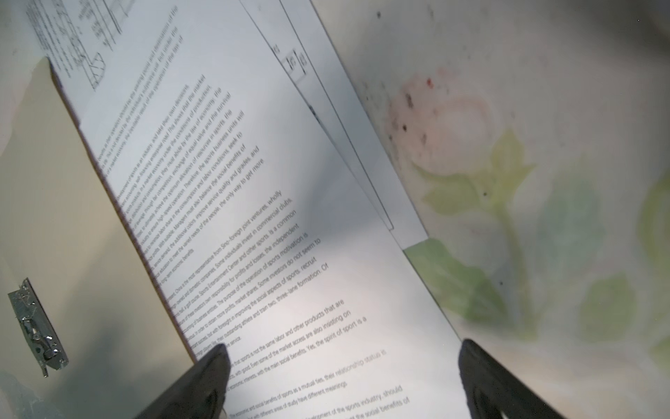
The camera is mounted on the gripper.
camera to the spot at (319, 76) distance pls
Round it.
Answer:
around 11 cm
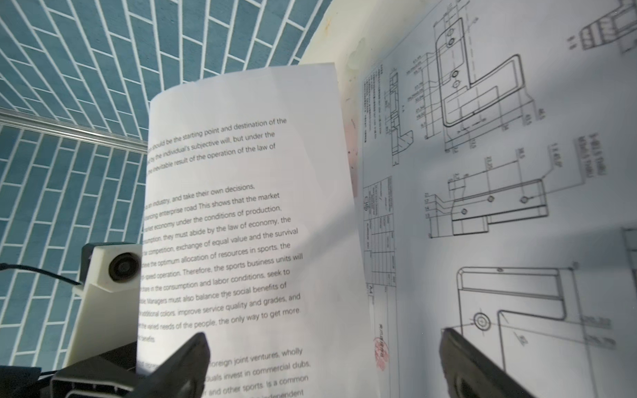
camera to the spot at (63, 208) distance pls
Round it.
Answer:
around 70 cm
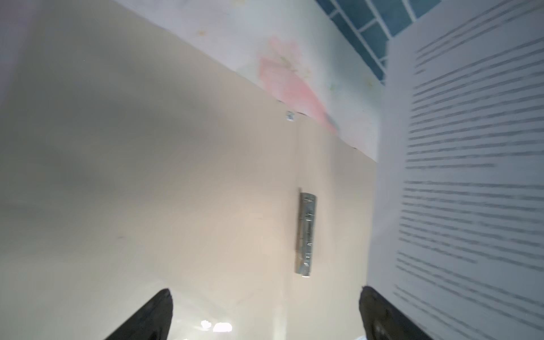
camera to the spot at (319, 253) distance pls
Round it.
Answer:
around 29 cm
